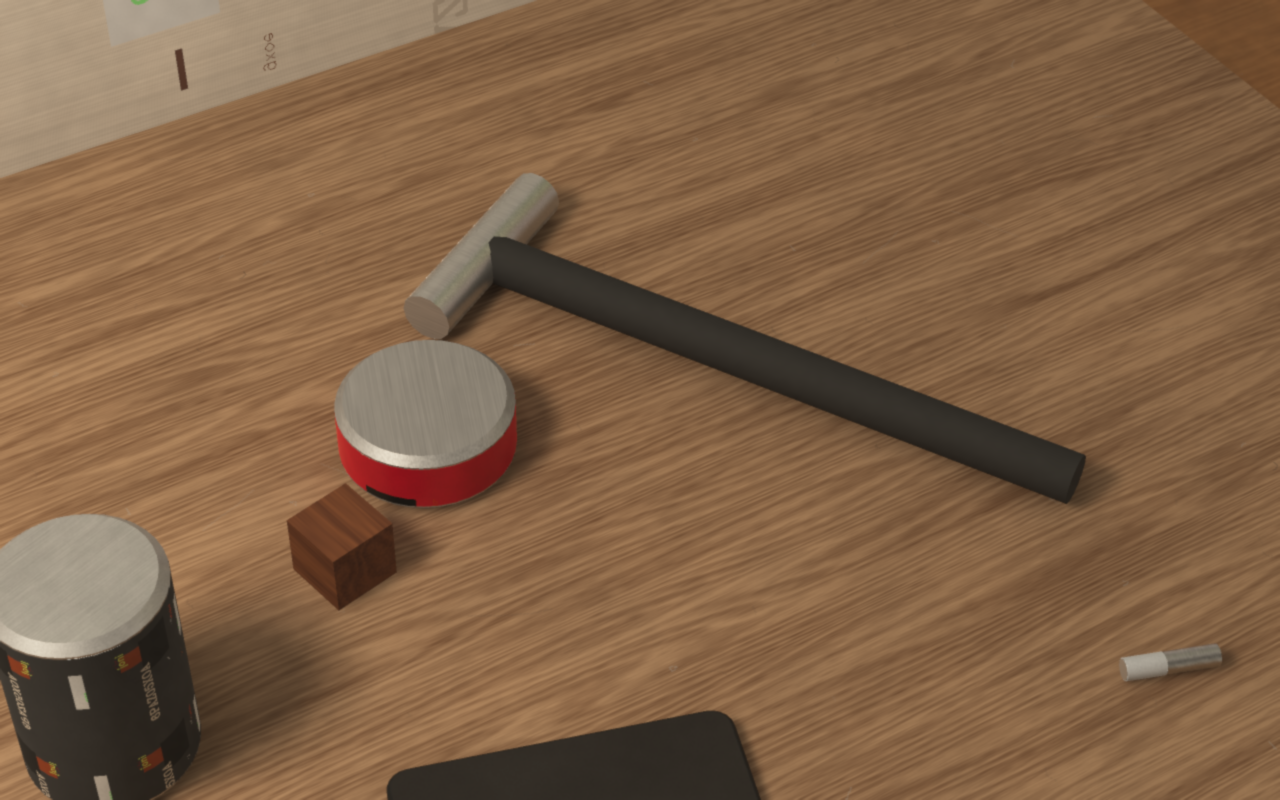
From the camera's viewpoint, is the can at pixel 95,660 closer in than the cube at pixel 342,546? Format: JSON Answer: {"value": true}
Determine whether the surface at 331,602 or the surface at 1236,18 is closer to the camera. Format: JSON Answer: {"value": "surface at 331,602"}
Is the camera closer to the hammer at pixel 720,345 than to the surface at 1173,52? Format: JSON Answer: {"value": true}
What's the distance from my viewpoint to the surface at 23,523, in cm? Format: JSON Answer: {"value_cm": 106.4}
